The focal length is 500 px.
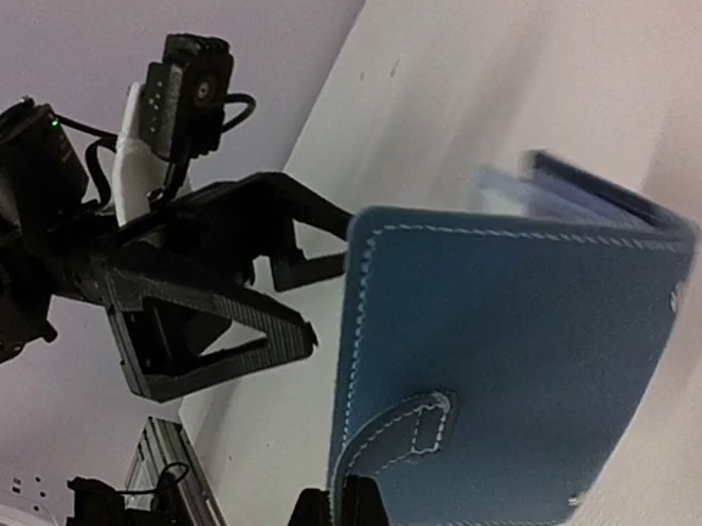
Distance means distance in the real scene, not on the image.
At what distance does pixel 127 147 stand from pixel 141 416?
22.19 inches

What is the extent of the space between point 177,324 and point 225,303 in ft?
0.111

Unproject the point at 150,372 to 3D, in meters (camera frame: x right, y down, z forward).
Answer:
(-0.081, 0.045, 0.187)

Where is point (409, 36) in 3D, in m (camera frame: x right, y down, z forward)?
(0.066, -0.247, 0.500)

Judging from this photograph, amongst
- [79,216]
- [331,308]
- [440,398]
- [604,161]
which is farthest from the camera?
[331,308]

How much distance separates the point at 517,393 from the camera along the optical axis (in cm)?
11.1

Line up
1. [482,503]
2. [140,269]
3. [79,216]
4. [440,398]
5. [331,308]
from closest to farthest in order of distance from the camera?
[440,398], [482,503], [140,269], [79,216], [331,308]

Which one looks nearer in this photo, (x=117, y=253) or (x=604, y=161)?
(x=117, y=253)

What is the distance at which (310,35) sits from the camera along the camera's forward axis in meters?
0.626

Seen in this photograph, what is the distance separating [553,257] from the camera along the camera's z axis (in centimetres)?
9.4

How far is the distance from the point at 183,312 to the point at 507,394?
5.47 inches

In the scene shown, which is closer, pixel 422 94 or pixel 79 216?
pixel 79 216

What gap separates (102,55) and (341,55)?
30.8 centimetres

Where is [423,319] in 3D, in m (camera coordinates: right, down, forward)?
(0.015, 0.012, 0.100)

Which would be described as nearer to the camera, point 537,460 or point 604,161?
point 537,460

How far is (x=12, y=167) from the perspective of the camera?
20.5cm

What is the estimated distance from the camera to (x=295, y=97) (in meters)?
0.638

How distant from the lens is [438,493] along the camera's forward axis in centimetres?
12.7

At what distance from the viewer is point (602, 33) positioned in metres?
0.296

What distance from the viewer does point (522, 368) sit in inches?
4.24

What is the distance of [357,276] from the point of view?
3.78 inches

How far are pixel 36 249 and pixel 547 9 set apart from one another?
0.404 m

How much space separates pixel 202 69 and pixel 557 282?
0.165 m
